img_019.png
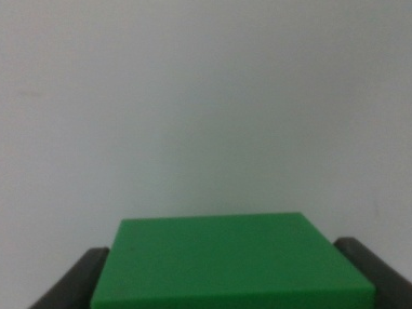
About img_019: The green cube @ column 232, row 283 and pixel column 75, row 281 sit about 3.2 centimetres from each other.
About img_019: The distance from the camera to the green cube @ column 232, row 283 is 9.6 centimetres.
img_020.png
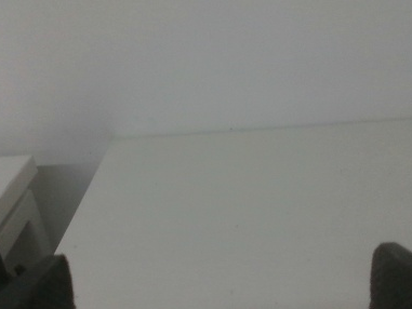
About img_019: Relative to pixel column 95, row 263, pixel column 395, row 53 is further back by 4.1 centimetres.
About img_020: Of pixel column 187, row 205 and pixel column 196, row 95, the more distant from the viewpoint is pixel column 196, row 95.
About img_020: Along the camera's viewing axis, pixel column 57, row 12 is 60.0 centimetres out.
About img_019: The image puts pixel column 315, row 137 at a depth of 15.1 centimetres.
